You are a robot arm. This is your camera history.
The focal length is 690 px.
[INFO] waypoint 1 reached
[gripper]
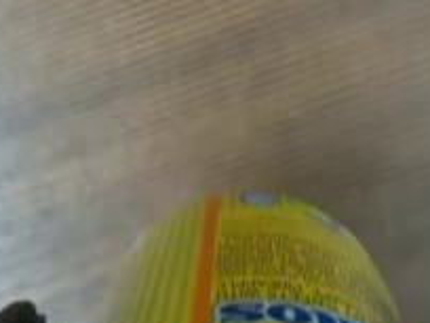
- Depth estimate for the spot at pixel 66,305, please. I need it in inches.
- 7.2 inches
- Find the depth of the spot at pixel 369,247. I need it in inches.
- 7.3 inches
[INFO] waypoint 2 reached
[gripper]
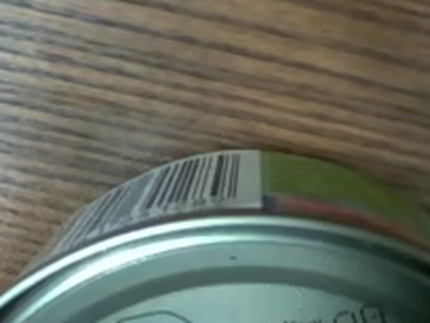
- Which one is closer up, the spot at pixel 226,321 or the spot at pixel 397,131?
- the spot at pixel 226,321
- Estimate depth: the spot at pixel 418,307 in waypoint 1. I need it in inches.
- 7.4 inches
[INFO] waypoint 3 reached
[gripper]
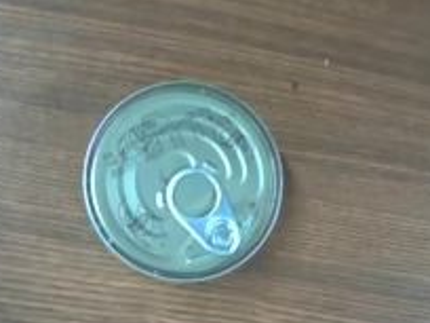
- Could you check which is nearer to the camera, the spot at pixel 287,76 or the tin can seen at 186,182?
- the tin can seen at 186,182
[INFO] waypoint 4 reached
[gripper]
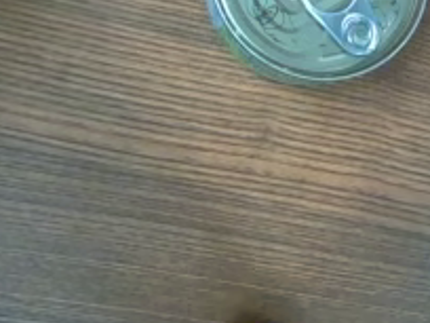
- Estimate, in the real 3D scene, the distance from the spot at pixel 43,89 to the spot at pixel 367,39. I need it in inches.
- 4.6 inches
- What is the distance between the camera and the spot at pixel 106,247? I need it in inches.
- 9.9 inches
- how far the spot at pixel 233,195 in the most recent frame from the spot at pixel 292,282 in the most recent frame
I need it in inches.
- 1.5 inches
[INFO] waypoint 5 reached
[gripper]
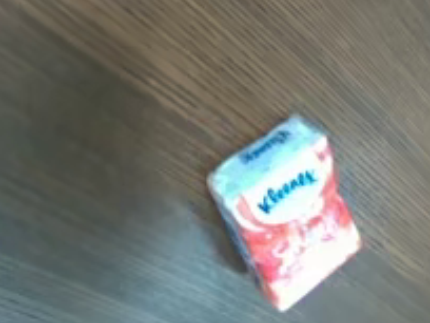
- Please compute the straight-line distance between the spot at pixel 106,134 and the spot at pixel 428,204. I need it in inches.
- 8.5 inches
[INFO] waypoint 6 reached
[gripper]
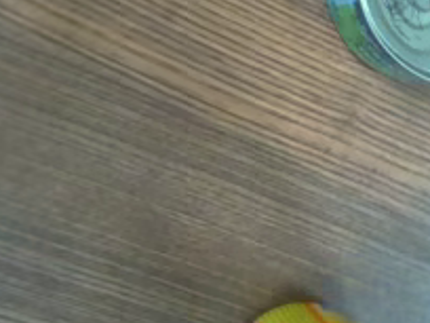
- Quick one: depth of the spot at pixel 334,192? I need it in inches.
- 10.1 inches
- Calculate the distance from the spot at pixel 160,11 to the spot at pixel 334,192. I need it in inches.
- 3.6 inches
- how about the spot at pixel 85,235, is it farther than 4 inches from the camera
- yes
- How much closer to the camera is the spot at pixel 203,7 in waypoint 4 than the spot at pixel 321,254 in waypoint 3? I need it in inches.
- 1.9 inches
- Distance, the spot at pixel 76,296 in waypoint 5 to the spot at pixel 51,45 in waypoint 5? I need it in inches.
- 4.2 inches
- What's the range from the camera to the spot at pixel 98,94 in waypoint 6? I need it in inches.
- 9.3 inches
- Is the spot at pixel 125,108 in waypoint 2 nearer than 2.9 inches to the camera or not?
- no
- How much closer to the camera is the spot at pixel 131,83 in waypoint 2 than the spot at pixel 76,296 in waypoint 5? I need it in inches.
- 7.6 inches
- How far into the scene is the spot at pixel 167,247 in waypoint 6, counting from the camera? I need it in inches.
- 9.8 inches
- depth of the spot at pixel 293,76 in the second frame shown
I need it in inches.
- 3.7 inches
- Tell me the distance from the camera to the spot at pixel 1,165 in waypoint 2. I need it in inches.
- 3.8 inches
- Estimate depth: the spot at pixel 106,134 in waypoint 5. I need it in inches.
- 10.4 inches
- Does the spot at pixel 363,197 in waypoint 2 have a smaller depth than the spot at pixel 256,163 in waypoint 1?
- yes
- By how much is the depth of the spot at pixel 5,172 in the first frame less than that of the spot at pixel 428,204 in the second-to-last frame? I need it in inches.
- 8.7 inches
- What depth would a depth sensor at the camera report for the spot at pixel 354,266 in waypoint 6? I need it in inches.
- 10.3 inches
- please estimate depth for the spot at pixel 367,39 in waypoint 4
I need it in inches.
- 8.8 inches
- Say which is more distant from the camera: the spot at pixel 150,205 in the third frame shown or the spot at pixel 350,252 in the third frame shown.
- the spot at pixel 350,252 in the third frame shown
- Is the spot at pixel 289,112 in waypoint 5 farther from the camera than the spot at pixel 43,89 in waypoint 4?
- yes
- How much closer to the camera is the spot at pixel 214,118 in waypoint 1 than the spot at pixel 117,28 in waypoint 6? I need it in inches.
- 2.2 inches
